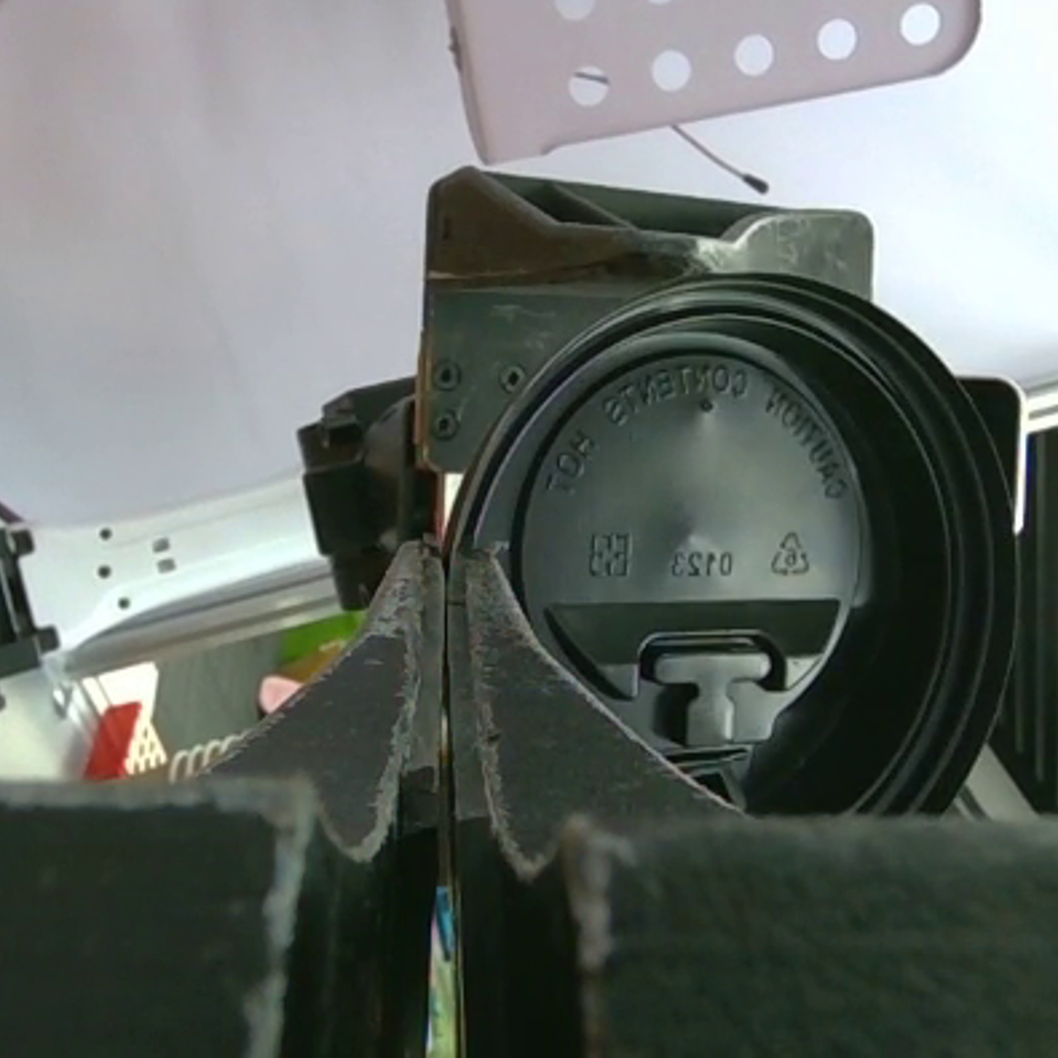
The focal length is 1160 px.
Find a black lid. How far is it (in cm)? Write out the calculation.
Position in the image: (740, 496)
Edge pixels: (570, 346), (987, 728)
Span in the image = √((987 - 570)² + (728 - 346)²) = 566 px
Real span ≈ 8.3 cm
Distance from the camera = focal length · real span / span in the image = 1160 · 8.3 / 566 = 17.0 cm
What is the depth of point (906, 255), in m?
0.864
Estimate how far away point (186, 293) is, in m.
0.812
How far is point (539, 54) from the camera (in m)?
0.604
